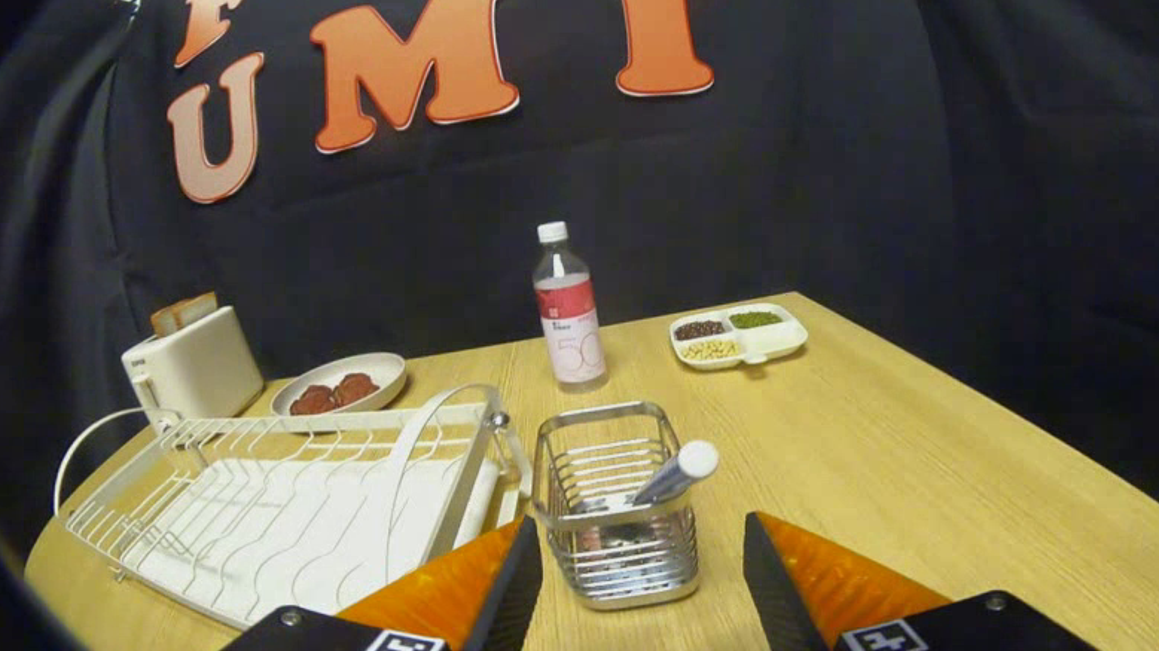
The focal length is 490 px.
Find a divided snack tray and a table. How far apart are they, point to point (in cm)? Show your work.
Divided snack tray: at (738, 336), depth ≈ 52.2 cm
Table: at (932, 485), depth ≈ 26.0 cm
Difference in the image plane ≈ 13.4 cm
Depth difference = 52.2 - 26.0 = 26.2 cm
Total distance = √(difference in the image plane² + depth difference²) = √(13.4² + 26.2²) = 29.4 cm
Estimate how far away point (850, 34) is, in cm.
63.1
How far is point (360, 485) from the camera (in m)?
0.33
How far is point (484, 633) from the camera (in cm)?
8.0
